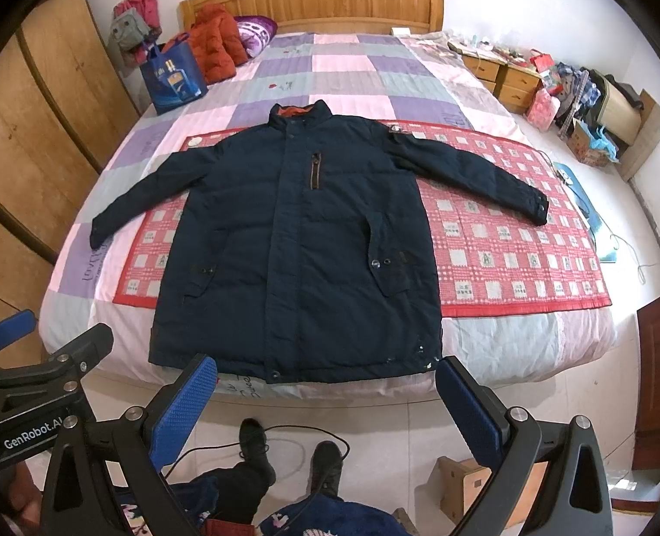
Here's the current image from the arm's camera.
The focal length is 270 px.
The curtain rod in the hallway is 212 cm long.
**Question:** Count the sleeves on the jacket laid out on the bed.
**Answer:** The jacket has two sleeves.

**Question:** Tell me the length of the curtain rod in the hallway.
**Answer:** The curtain rod in the hallway is 212 cm long.

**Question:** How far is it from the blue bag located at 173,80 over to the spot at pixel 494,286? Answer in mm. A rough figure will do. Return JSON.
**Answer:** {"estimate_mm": 1536}

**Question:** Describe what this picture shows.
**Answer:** A dark navy jacket is spread out on a bed over a red and white checked cloth, with two black and blue grippers in the foreground and a person's feet on the tiled floor below.

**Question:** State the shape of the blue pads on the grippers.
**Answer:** Long and roughly rectangular

